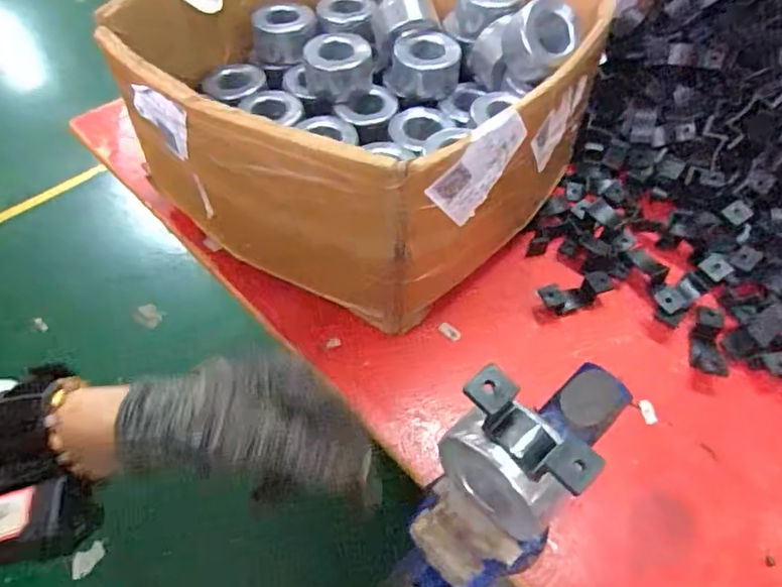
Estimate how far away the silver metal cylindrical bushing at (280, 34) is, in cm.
57.0
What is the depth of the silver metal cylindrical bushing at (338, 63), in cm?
53.4
